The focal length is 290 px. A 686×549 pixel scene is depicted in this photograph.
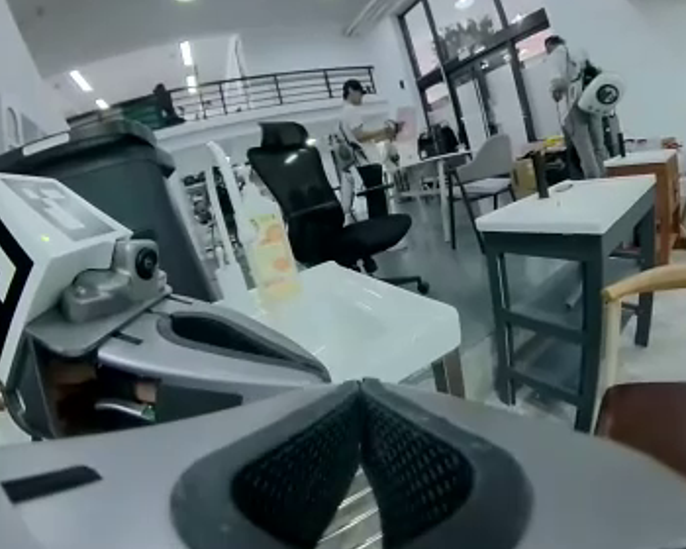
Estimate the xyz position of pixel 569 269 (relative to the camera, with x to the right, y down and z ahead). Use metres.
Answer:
(0.979, 0.001, 1.085)

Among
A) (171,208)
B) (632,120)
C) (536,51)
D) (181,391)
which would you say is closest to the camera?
(181,391)

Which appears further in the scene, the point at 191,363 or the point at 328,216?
the point at 328,216

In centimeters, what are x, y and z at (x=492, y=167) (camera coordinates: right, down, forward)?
(100.2, -70.1, 174.5)

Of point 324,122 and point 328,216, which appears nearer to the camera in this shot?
point 328,216

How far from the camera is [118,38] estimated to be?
11.783 ft

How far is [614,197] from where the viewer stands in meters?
0.68

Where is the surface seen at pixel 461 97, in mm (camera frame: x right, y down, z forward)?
(2326, -3473, 4918)

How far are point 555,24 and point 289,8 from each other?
503.2 centimetres

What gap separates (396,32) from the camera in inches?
206.37

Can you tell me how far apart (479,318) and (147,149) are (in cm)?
137.9

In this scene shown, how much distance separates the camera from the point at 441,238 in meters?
2.58

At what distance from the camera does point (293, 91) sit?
563.7 cm

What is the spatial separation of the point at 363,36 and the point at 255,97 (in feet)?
10.53

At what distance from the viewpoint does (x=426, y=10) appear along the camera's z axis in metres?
4.55

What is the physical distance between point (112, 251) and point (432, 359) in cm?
34.8

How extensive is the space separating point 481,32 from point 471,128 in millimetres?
1831

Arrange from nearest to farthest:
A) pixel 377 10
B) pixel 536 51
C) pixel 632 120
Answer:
1. pixel 632 120
2. pixel 536 51
3. pixel 377 10

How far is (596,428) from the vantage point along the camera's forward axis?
1.539 feet

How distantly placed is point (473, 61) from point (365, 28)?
3.03m

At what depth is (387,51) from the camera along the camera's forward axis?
221.50 inches

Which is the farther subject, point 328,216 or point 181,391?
point 328,216

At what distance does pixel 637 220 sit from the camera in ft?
2.24
